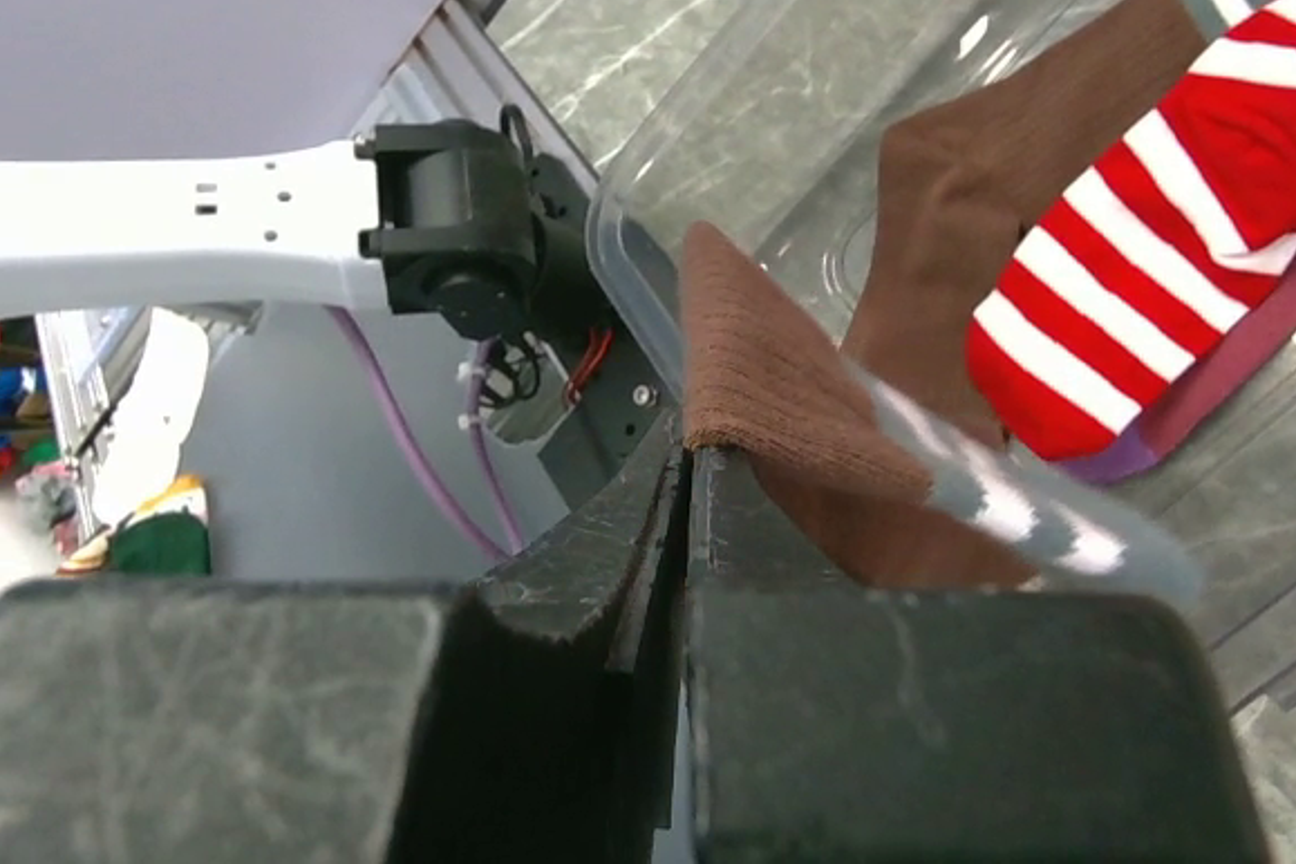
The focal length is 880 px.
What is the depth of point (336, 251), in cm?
36.7
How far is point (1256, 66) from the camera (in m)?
0.30
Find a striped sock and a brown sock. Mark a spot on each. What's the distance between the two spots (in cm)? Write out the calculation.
Striped sock: at (1294, 115), depth ≈ 28.9 cm
Brown sock: at (867, 451), depth ≈ 14.6 cm
Gap across the image ≈ 18.8 cm
Depth gap = 28.9 − 14.6 = 14.3 cm
Total distance = √(gap across the image² + depth gap²) = √(18.8² + 14.3²) = 23.6 cm
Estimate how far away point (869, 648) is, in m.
0.03
